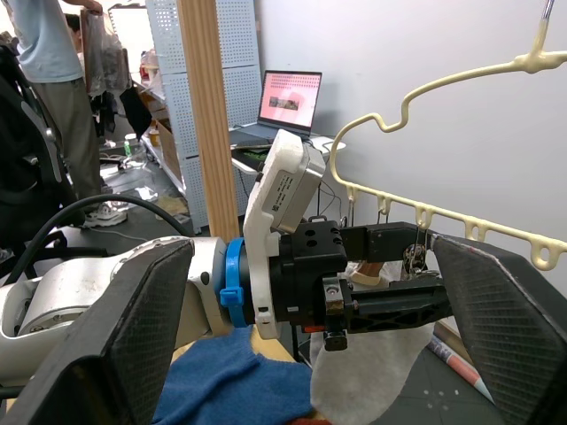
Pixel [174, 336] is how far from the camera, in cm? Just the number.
9.1
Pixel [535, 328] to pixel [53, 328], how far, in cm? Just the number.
22.2
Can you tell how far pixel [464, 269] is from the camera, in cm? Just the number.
8.9
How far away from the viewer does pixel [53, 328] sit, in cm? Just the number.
19.2
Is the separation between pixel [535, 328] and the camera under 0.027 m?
no
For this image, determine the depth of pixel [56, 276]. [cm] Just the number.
21.4
